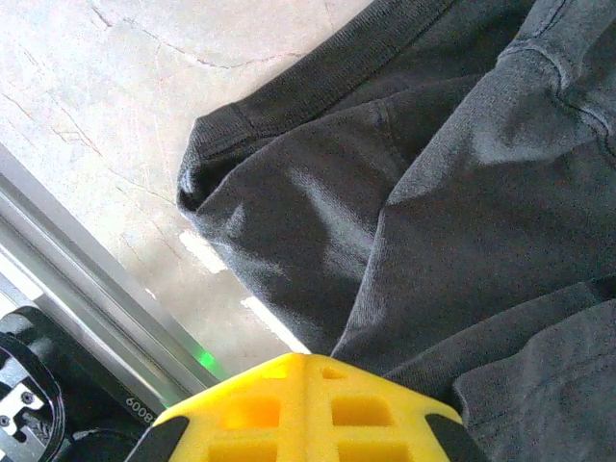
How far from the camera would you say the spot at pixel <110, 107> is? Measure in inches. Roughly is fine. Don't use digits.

seven inches

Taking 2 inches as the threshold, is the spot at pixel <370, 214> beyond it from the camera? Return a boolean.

true

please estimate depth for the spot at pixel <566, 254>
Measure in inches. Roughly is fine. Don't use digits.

seven inches

